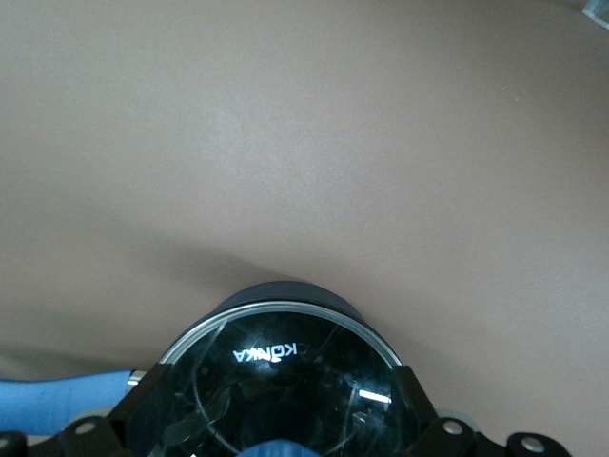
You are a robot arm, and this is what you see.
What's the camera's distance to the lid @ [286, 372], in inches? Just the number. 7.8
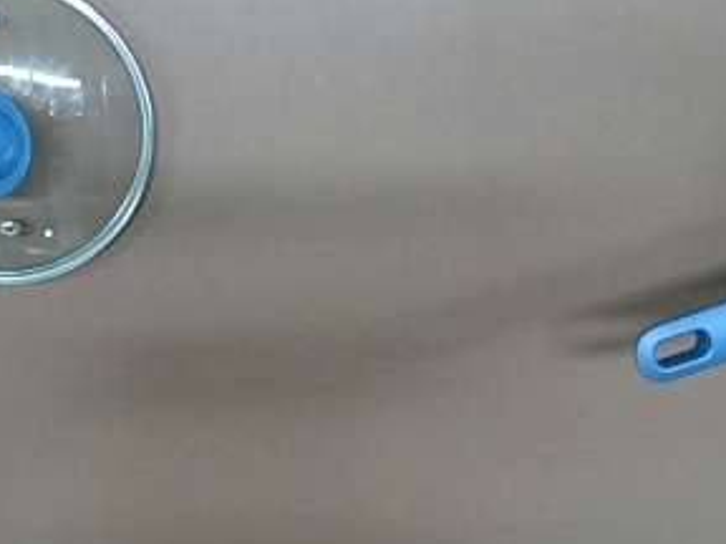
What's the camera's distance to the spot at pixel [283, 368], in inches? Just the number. 22.1
